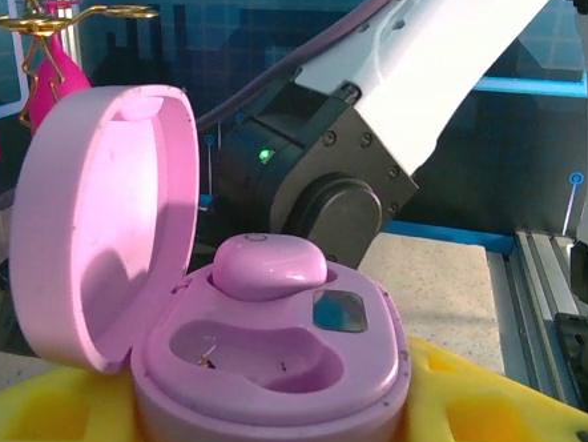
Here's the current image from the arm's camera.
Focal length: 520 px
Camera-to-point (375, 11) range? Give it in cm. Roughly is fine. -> Maybe 23 cm.
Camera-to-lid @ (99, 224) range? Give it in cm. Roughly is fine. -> Maybe 8 cm.
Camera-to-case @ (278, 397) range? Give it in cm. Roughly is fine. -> Maybe 6 cm.
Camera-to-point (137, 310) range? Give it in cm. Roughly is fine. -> Maybe 9 cm.
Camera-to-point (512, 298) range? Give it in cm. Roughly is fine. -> Maybe 63 cm.
